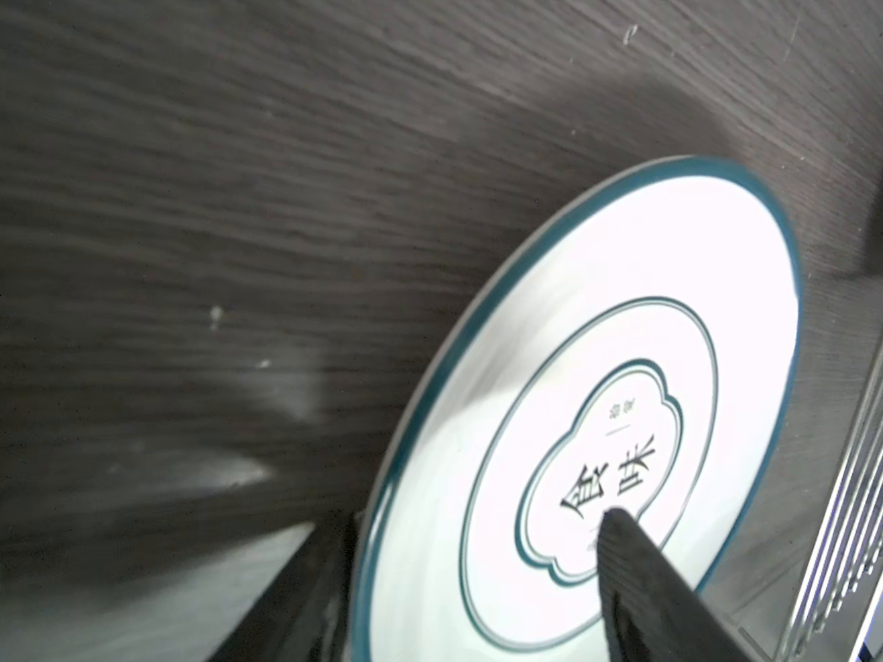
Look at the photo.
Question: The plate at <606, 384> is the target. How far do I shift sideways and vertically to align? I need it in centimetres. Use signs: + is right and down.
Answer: (4.1, -0.2)

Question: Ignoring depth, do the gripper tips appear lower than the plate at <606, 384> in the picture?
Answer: yes

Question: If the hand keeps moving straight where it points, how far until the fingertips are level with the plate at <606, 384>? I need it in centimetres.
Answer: 4.6

